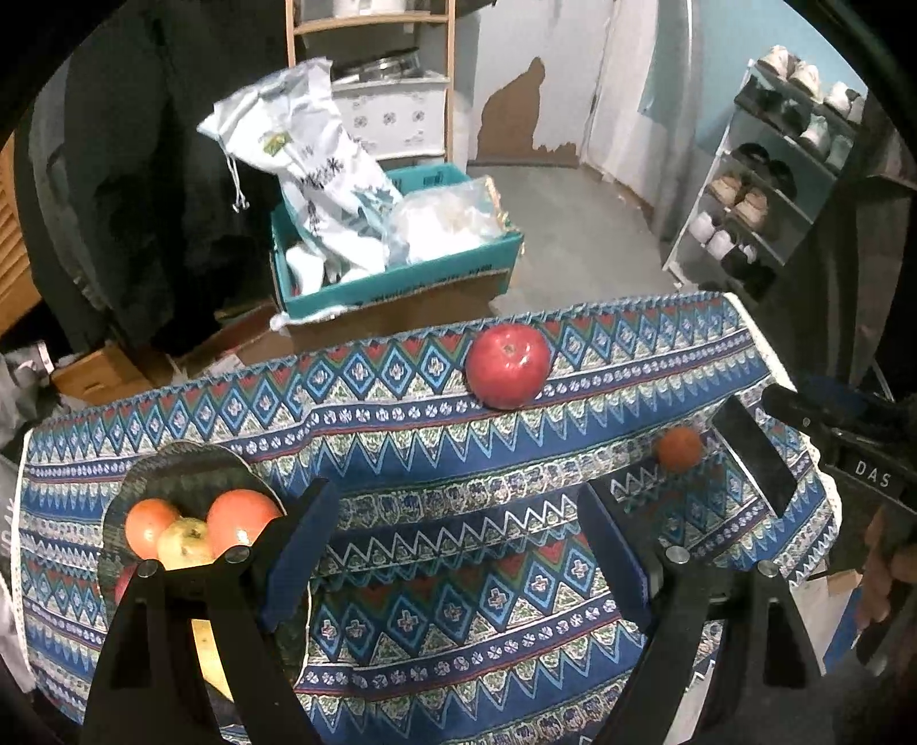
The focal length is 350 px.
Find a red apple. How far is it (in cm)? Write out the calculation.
Location: (508, 365)
Edge pixels: (508, 323), (508, 410)
Apparent span = 410 - 323 = 87 px
Physical span ≈ 7.2 cm
Depth = focal length * physical span / apparent span = 350 * 7.2 / 87 = 29.0 cm
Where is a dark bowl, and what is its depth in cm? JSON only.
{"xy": [171, 469], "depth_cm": 24.4}
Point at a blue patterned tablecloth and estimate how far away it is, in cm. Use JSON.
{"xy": [435, 607], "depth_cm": 21.3}
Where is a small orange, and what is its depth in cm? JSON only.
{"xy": [678, 450], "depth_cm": 27.5}
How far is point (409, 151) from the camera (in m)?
0.568
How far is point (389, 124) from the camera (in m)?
0.507
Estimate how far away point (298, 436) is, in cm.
28.5
